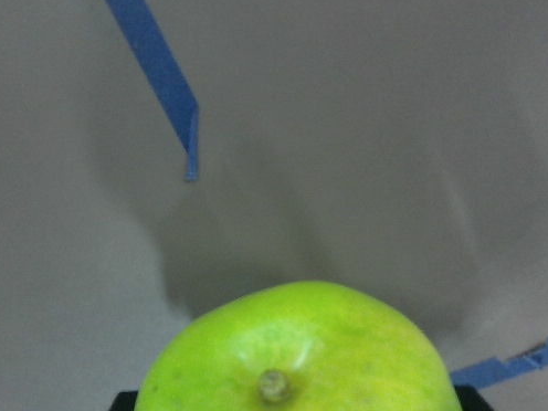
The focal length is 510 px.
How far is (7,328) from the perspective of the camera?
17.3cm

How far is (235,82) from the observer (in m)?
0.15

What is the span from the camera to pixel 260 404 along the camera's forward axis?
0.12 m

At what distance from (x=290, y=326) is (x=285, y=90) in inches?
2.56

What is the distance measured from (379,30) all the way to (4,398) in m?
0.18

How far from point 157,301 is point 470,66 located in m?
0.12

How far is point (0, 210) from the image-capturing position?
0.16 meters

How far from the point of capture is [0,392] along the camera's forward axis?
0.595ft

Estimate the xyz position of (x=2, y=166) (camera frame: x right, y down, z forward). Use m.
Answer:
(-0.084, -0.012, 0.157)

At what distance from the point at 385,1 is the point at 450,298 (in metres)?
0.09

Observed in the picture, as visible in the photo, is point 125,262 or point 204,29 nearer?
point 204,29

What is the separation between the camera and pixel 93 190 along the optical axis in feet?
0.52

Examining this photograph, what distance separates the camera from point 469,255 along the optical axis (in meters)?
0.16

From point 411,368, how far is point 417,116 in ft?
0.22

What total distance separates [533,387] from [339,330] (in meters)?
0.08

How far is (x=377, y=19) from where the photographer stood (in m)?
0.14

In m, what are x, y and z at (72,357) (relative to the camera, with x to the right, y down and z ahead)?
(-0.070, 0.053, 0.175)

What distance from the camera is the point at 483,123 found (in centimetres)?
14.5

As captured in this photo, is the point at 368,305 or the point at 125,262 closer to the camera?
the point at 368,305

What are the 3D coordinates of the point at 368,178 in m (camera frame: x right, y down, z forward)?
(0.028, -0.008, 0.151)
